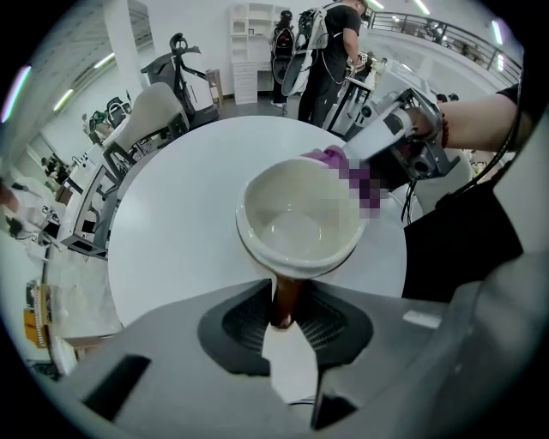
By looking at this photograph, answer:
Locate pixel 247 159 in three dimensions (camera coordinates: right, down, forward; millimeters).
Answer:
(-56, -101, 215)

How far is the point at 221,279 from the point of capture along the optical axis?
13.7 centimetres

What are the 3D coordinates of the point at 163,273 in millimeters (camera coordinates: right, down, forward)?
(-154, 76, 131)

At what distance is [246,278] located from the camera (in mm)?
142

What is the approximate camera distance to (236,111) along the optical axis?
1.70 m

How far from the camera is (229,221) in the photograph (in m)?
0.17

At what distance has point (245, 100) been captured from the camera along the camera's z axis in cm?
184.4

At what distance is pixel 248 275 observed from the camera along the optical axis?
0.14 metres

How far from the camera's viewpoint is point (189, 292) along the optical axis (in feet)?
0.41

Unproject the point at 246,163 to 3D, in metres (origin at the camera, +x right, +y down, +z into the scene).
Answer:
(-0.056, -0.093, 0.211)

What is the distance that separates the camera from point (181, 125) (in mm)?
443

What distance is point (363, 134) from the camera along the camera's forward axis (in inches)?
3.93
